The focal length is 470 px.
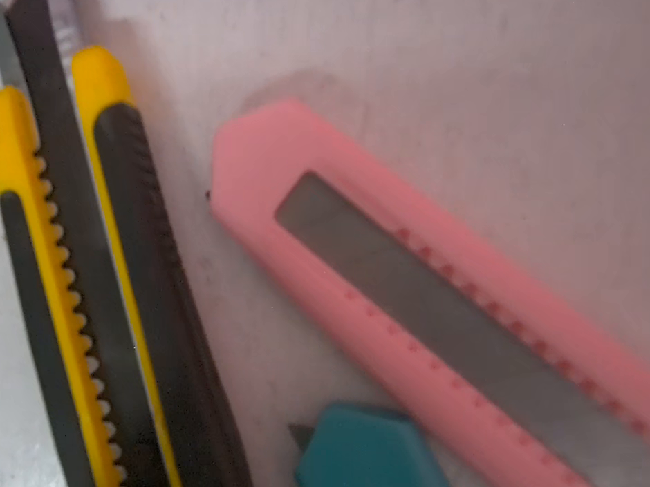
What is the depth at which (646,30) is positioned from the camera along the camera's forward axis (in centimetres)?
9.9

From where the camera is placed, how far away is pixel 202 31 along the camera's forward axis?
0.308 feet

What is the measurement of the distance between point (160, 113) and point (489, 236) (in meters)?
0.07

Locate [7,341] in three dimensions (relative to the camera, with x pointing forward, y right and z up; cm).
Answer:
(9.0, -7.2, -2.0)

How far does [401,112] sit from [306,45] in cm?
2.1

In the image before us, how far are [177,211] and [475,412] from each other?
0.210 feet

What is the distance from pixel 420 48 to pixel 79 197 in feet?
0.22

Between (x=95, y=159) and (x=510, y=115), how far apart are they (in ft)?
0.24

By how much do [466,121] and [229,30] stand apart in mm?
46

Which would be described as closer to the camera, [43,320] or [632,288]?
[43,320]

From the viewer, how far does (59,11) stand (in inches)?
3.32

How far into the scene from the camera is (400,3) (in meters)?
0.10

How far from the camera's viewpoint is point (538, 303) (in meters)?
0.09

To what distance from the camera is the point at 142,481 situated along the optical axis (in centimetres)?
7.8

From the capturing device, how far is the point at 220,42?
94mm

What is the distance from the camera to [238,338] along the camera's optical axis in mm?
95

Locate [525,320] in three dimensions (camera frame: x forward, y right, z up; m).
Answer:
(0.087, 0.030, -0.012)

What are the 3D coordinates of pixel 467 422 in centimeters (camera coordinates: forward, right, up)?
(8.6, 2.2, -2.9)

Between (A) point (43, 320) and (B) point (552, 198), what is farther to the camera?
(B) point (552, 198)

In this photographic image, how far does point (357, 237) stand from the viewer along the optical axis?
0.09 meters

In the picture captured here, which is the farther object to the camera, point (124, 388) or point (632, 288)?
point (632, 288)
